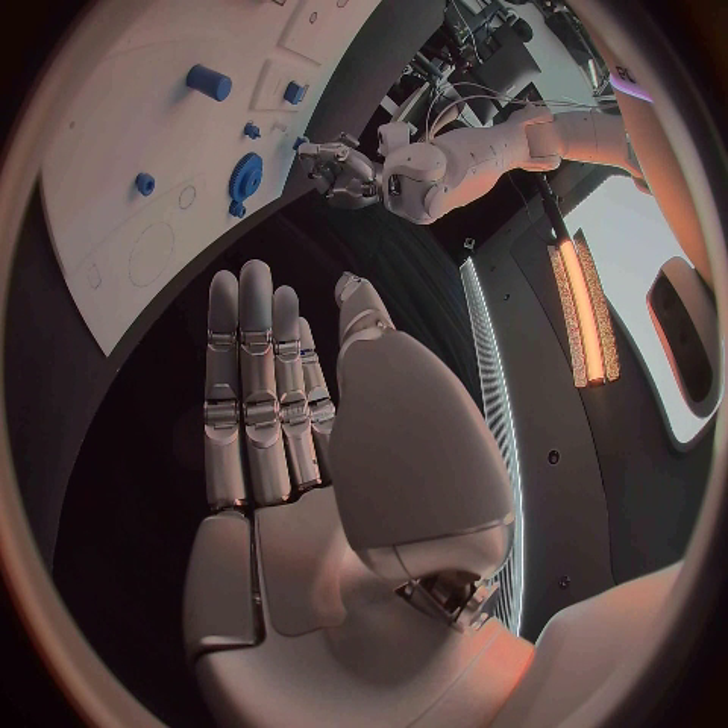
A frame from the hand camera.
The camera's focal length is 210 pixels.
Looking through the camera, point column 200, row 260 is about 26 cm away.
In this image, the depth of point column 489, row 361 is roughly 162 cm.
Measured in 3D, the distance from point column 520, row 287 to point column 464, row 244 is 113 cm.
Along the camera's viewing axis, point column 499, row 208 is 213 cm out.
The camera is separated from point column 520, row 287 by 159 cm.
Weighing point column 301, row 141 against point column 464, row 244 for camera distance, the nearer is point column 301, row 141.
The estimated depth of point column 463, row 266 from the camera is 255 cm.
